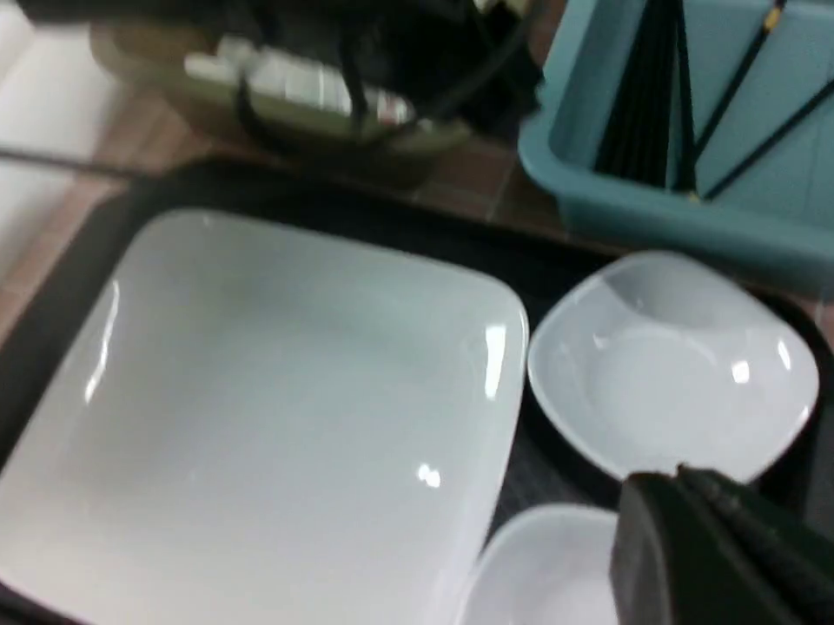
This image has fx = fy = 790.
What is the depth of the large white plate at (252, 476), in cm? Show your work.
Physical span ≈ 24.3 cm
Edges: (46, 392), (497, 495)
Span in the image = sqrt((497 - 46)^2 + (495 - 392)^2) = 463 px
Depth = focal length * physical span / span in the image = 790 * 24.3 / 463 = 41.5 cm
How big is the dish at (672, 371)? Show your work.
Physical span ≈ 12.5 cm
Edges: (565, 296), (774, 459)
Span in the image = sqrt((774 - 565)^2 + (459 - 296)^2) = 265 px
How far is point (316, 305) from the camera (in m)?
0.446
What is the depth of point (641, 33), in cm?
52.5
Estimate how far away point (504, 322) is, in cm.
42.6
